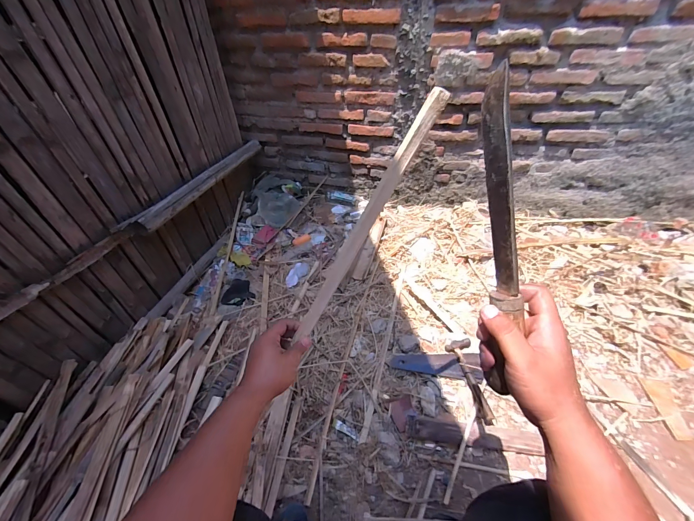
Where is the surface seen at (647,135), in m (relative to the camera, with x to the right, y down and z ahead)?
(1.142, -0.477, 1.164)

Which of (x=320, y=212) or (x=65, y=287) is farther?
(x=320, y=212)

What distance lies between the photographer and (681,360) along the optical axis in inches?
34.94

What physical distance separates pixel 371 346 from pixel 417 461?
0.32 metres

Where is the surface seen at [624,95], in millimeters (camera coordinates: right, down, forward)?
(1011, -600, 1113)

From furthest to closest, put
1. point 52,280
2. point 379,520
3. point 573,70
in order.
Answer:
point 573,70 > point 52,280 > point 379,520

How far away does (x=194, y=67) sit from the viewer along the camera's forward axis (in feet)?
3.58

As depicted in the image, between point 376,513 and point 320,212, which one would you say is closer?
point 376,513

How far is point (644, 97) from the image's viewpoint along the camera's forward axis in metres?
1.10

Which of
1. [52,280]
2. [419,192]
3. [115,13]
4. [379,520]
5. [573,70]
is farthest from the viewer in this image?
[419,192]

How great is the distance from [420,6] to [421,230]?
79.0cm

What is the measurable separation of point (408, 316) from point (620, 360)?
61.5 cm

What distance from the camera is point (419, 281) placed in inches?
44.05

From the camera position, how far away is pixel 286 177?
156.7 centimetres

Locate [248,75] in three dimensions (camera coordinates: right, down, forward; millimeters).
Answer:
(-431, -814, 1344)

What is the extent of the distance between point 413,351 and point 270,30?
4.289 feet

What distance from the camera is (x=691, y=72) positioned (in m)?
1.04

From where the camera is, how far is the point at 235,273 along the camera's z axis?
1.21 metres

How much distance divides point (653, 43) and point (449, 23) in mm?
671

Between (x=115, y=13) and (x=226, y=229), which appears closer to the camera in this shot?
(x=115, y=13)

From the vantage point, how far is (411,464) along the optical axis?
28.88 inches

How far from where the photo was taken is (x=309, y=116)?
1.38m

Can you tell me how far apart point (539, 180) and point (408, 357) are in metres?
1.01
